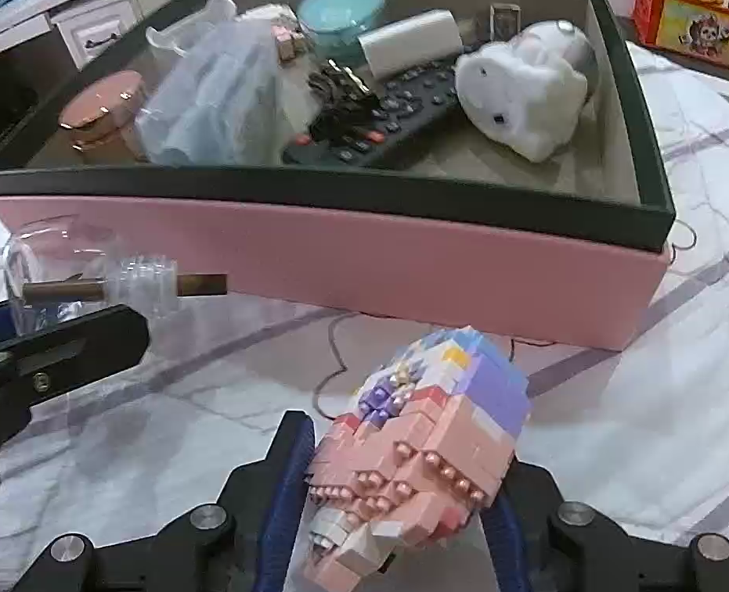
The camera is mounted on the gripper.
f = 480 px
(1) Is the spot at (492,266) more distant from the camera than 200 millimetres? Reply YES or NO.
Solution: NO.
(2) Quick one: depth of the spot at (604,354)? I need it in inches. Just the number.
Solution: 5.5
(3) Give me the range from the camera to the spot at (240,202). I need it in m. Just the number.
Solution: 0.137
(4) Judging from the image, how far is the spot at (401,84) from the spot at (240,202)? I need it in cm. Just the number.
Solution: 12.3
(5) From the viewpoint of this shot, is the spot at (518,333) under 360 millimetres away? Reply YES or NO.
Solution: YES.
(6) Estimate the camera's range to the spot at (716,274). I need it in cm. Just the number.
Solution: 14.9
